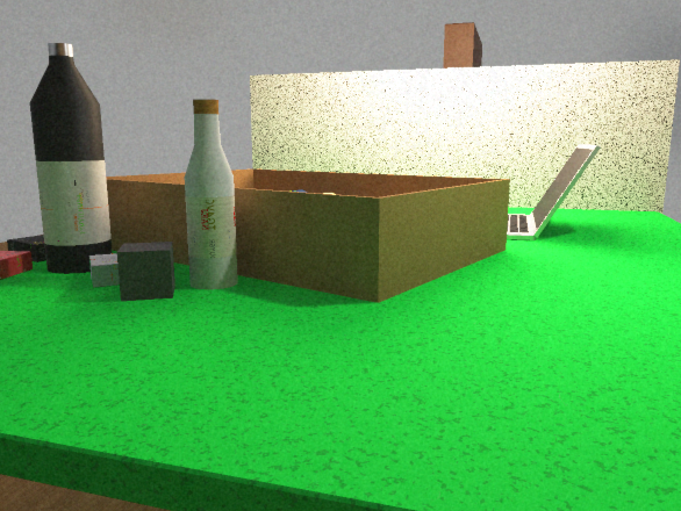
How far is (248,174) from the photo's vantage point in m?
1.266

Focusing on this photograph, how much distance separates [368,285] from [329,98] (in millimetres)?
1151

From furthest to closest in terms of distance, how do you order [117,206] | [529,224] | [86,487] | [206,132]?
[529,224] > [117,206] > [206,132] > [86,487]

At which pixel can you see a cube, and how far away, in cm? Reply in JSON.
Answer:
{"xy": [145, 271], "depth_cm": 65.3}

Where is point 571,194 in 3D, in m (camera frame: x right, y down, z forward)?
(0.630, -0.167, 1.533)

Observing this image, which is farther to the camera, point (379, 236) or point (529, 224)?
point (529, 224)

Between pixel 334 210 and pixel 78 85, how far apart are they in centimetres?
40.5

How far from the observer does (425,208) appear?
0.711 meters

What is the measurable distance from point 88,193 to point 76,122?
9.6 cm

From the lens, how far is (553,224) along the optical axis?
1.248m

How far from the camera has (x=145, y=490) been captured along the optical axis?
0.330m

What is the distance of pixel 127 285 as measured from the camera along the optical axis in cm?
65.1

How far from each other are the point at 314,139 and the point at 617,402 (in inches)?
56.12

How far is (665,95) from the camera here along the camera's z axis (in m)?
1.422

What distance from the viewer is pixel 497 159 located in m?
1.572

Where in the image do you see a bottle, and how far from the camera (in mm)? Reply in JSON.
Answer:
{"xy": [70, 166], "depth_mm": 764}

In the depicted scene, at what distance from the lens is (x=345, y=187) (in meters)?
1.131

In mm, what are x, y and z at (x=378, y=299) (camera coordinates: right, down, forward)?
(43, 50, 644)

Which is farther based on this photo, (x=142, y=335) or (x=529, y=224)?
(x=529, y=224)
